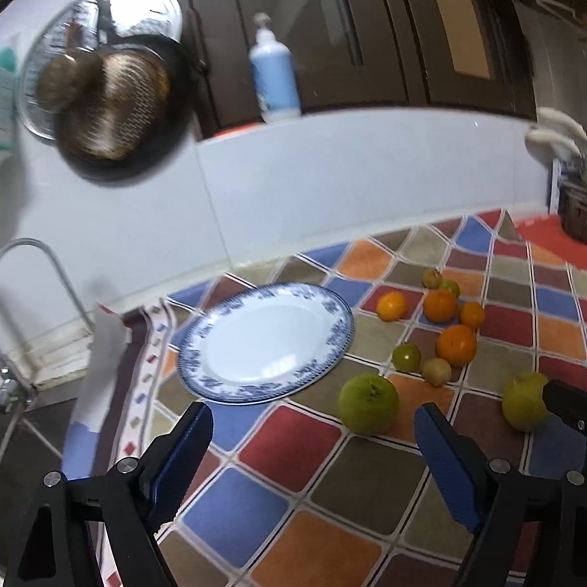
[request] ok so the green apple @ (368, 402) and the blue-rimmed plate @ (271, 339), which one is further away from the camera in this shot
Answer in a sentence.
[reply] In terms of distance to the camera, between the green apple @ (368, 402) and the blue-rimmed plate @ (271, 339) the larger belongs to the blue-rimmed plate.
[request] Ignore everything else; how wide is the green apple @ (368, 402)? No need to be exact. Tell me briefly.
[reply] Width-wise, the green apple @ (368, 402) comes in at 0.05 m.
